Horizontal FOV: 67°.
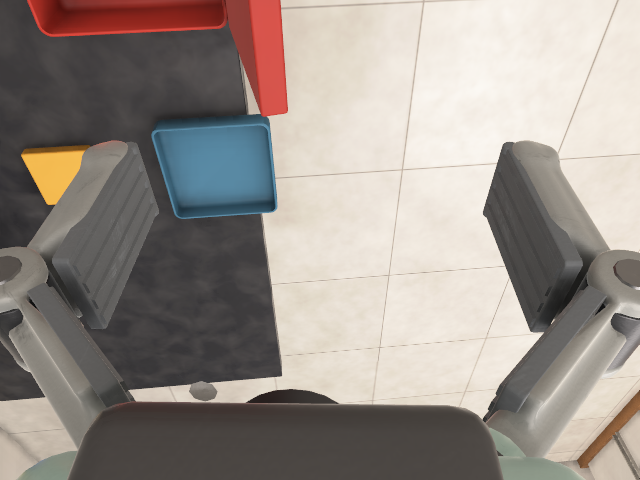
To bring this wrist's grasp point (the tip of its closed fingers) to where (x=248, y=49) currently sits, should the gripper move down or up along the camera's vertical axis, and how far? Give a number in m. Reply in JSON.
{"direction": "up", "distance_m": 0.103}

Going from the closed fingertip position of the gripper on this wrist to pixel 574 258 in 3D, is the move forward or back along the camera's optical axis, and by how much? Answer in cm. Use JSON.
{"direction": "back", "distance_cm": 4.0}

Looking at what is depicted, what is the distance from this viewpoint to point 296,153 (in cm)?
143.7

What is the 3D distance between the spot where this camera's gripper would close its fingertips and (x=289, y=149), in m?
1.317

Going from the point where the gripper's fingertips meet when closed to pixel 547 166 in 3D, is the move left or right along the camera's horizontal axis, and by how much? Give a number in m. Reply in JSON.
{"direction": "right", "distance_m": 0.055}

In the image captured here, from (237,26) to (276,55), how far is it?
8.3cm

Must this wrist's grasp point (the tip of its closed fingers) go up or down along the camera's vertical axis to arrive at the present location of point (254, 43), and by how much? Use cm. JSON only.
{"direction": "up", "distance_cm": 9.5}

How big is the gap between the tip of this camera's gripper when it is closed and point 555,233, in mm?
63

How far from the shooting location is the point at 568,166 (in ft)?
5.138

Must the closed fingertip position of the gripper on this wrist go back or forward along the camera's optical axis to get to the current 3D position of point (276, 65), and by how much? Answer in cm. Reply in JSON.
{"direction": "forward", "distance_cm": 15.2}

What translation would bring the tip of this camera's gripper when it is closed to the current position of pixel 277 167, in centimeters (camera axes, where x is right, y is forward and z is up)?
(-13.0, 133.1, 20.4)

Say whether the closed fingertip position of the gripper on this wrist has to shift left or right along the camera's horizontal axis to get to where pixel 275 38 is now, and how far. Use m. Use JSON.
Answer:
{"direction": "left", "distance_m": 0.025}

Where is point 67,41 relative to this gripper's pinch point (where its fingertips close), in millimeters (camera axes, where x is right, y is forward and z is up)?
(-249, 337, 178)

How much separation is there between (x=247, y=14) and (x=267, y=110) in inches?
2.23

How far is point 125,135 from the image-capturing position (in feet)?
1.800

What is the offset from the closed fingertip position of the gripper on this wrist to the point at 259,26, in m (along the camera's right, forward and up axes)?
(-0.034, 0.134, 0.102)

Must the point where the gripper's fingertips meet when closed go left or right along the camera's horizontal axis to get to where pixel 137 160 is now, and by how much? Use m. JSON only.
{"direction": "left", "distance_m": 0.048}

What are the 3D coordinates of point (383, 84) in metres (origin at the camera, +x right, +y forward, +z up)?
(0.173, 1.308, 0.425)

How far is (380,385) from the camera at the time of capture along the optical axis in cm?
245.4

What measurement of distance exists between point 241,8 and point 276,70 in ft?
0.158
